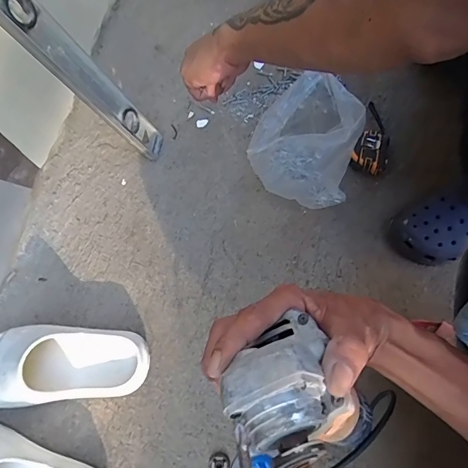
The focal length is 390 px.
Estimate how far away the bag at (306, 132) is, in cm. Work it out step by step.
Edge pixels: (323, 73), (289, 199)
True size: about 21.4 cm
Size in pixels = sqrt((323 - 289)^2 + (199 - 73)^2) = 131 px
Depth = focal length * true size / size in pixels = 390 * 21.4 / 131 = 63.7 cm
